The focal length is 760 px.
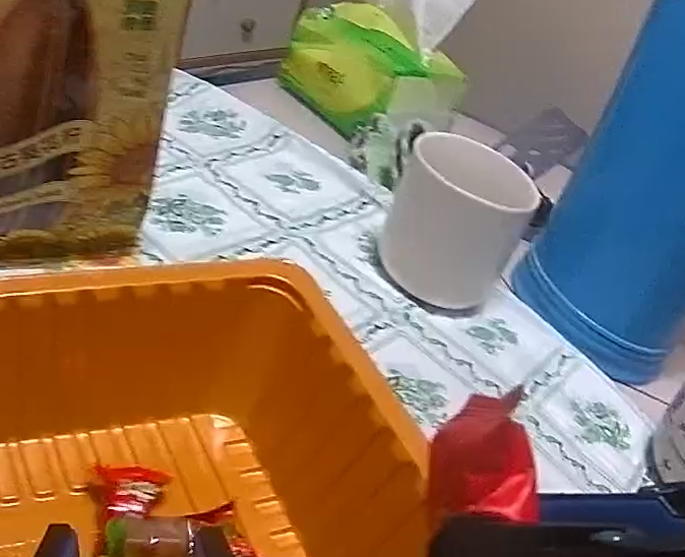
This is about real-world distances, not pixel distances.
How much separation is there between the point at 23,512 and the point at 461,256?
0.29 metres

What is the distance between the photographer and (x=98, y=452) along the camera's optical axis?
29.5 centimetres

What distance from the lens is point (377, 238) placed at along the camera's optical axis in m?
0.52

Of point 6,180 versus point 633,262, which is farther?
point 633,262

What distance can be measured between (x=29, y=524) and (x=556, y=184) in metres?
0.47

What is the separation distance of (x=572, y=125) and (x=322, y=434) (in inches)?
16.22

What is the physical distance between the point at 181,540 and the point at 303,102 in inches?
19.61

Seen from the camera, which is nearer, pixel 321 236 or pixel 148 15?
pixel 148 15

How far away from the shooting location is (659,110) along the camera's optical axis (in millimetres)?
434

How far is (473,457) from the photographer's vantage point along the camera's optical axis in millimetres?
185

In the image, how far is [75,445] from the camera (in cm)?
29.3

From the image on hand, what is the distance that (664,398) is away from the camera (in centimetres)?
50.2

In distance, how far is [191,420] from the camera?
328 mm

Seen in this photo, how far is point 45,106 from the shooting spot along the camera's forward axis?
1.041ft

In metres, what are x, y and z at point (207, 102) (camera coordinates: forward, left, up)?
(0.593, 0.103, 0.143)

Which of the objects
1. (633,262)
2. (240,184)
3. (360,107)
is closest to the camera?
(633,262)

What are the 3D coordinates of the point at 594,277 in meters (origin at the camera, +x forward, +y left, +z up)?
(0.485, -0.168, 0.003)
